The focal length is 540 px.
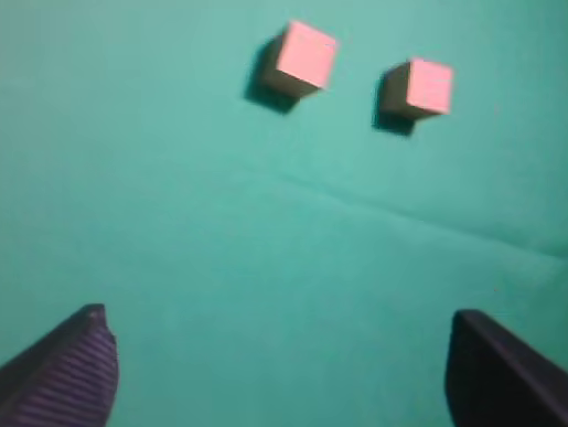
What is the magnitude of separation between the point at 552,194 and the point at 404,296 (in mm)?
148

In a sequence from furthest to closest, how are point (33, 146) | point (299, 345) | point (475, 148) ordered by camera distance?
point (475, 148)
point (299, 345)
point (33, 146)

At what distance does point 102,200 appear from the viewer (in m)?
0.278

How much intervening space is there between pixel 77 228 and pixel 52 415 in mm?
195

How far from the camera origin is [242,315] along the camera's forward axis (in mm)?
305

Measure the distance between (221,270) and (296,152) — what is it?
0.082 metres

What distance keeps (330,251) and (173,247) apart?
0.094 metres

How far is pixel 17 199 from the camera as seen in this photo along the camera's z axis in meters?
0.263

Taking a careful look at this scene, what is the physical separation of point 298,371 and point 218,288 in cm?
6.8

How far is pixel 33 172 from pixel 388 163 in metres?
0.206

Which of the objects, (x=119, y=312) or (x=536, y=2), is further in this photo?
(x=536, y=2)

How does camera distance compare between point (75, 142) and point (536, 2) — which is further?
point (536, 2)

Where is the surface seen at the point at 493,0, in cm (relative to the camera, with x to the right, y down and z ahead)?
(15.1, -15.4, 38.6)

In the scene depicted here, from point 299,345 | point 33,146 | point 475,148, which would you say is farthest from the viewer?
point 475,148

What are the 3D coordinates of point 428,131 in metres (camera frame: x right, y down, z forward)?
(0.096, -0.055, 0.359)

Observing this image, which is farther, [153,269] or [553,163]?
[553,163]

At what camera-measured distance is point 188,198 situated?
29.5 centimetres

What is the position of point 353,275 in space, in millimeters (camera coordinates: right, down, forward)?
(42, 38, 333)

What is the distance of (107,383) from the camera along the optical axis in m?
0.115

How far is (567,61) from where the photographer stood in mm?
413

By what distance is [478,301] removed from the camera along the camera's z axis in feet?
1.210

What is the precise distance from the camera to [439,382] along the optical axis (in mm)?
354

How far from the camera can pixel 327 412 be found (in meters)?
0.324
